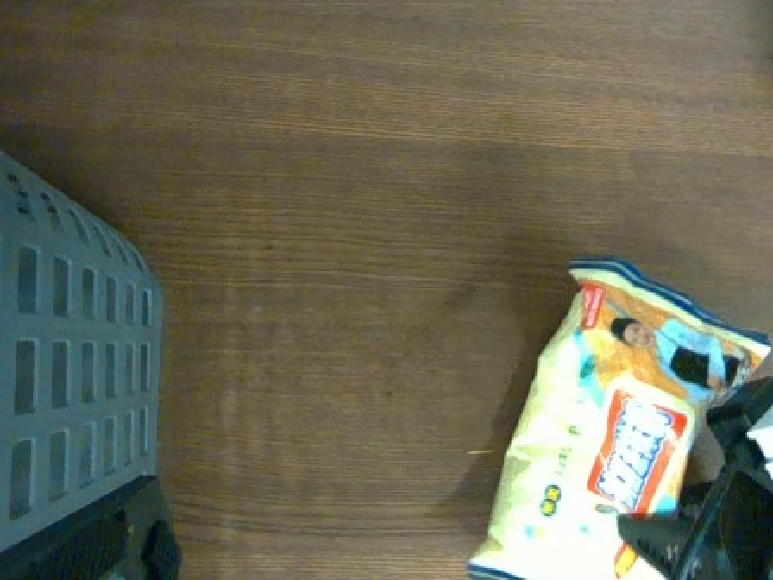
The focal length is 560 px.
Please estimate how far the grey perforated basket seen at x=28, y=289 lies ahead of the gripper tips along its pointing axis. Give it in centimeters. The grey perforated basket seen at x=28, y=289 is 11.3 cm ahead.
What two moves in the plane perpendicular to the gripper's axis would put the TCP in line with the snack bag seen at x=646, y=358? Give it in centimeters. Aligning the claw with the snack bag seen at x=646, y=358 in the gripper's own frame takes 11.8 cm to the right and 10.5 cm down.
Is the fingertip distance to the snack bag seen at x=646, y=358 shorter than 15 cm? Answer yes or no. No.
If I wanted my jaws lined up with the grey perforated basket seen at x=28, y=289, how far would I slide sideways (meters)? Best guess: 0.154 m to the left.
